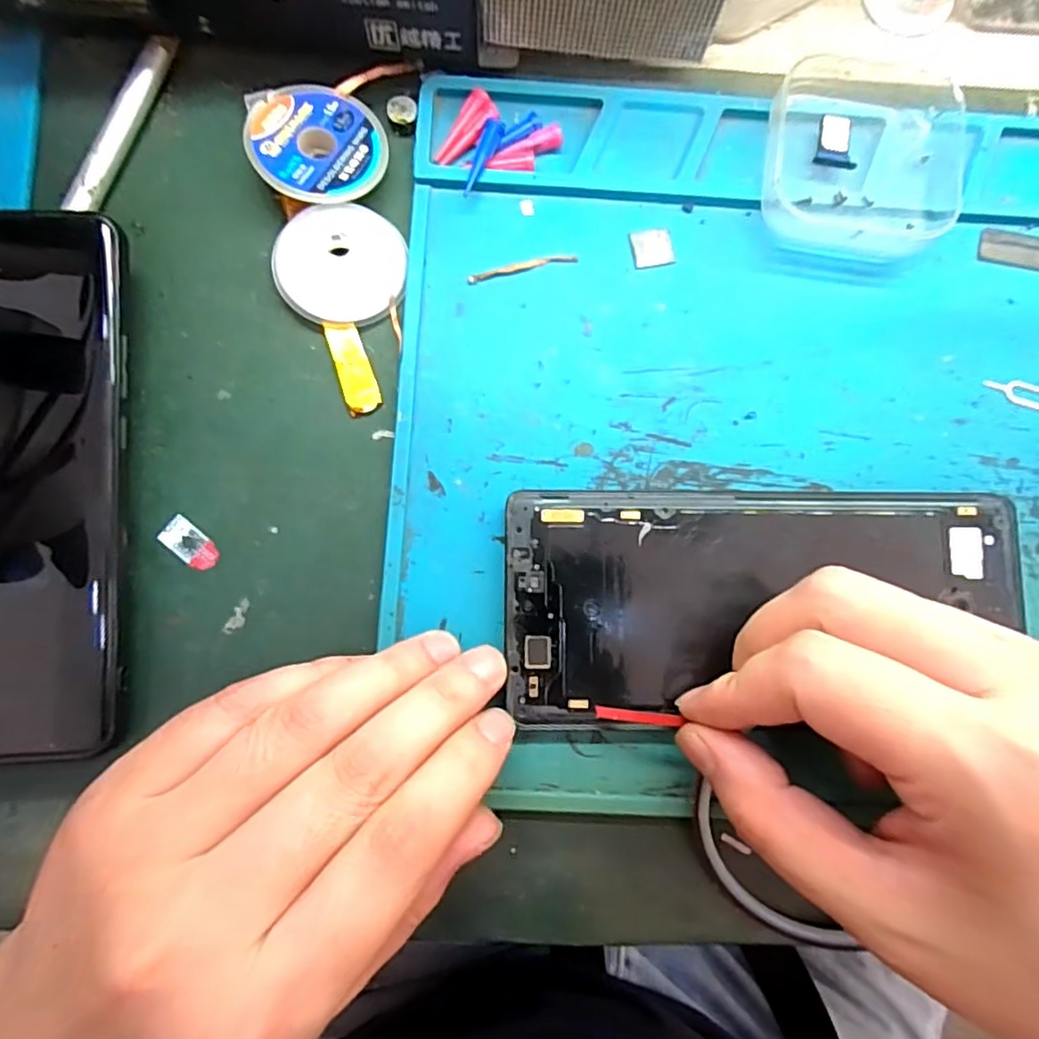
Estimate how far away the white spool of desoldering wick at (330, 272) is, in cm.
20.1
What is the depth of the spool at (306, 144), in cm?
20.2
